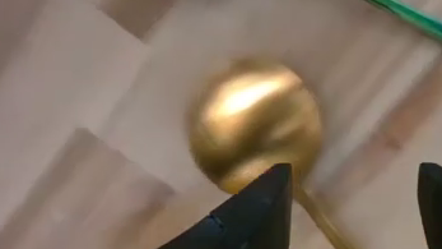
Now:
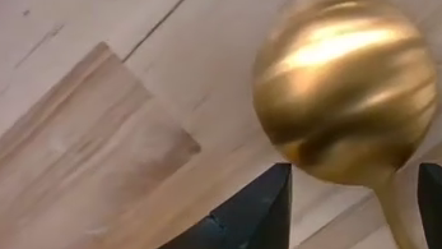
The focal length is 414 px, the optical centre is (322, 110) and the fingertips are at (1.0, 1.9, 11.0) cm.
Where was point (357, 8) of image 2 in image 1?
[255, 67]
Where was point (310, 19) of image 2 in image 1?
[223, 81]
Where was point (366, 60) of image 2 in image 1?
[270, 104]
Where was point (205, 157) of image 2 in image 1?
[179, 198]
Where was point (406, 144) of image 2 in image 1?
[309, 161]
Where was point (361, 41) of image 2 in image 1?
[263, 90]
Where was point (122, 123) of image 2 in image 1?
[108, 186]
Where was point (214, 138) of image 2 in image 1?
[184, 182]
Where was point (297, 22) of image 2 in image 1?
[214, 85]
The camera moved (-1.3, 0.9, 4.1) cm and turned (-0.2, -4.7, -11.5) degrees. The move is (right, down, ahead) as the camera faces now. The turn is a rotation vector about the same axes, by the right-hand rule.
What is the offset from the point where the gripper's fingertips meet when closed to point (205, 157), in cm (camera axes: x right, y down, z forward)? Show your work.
In image 1: (179, 198)
Lens distortion: small
Corrected for the turn = (179, 198) rotated by (0.2, 4.7, 11.5) degrees = (202, 168)
Shift in y = 168 - 157 = 11 px
Pixels from centre = 168 - 110 = 58 px
Depth = (focal length * move down - pixels from centre * move ahead) / shift = (414 * 0.9 - 58 * 4.1) / 11 = (372.6 - 237.8) / 11 = 134.8 / 11 = 12.3 cm
Right of the camera = (x - centre x) * depth / focal length = (205 - 322) * 12.3 / 414 = -3.5 cm
Down from the camera = (y - centre y) * depth / focal length = (157 - 110) * 12.3 / 414 = 1.4 cm
From the fingertips = (right, down, depth) - fingertips = (-3.5, 1.4, 12.3) - (1.0, 1.9, 11.0) = (-4.5, -0.5, 1.3) cm
Is that point where the fingertips would close? maybe
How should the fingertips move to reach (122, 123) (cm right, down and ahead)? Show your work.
In image 1: (108, 186)
Lens distortion: small
Corrected for the turn = (108, 186) rotated by (0.2, 4.7, 11.5) degrees = (139, 142)
Shift in y = 142 - 123 = 19 px
Pixels from centre = 142 - 110 = 32 px
Depth = (focal length * move down - pixels from centre * move ahead) / shift = (414 * 0.9 - 32 * 4.1) / 19 = (372.6 - 131.2) / 19 = 241.4 / 19 = 12.7 cm
Right of the camera = (x - centre x) * depth / focal length = (122 - 322) * 12.7 / 414 = -6.1 cm
Down from the camera = (y - centre y) * depth / focal length = (123 - 110) * 12.7 / 414 = 0.4 cm
From the fingertips = (right, down, depth) - fingertips = (-6.1, 0.4, 12.7) - (1.0, 1.9, 11.0) = (-7.1, -1.5, 1.7) cm
Is that point where the fingertips would close? no
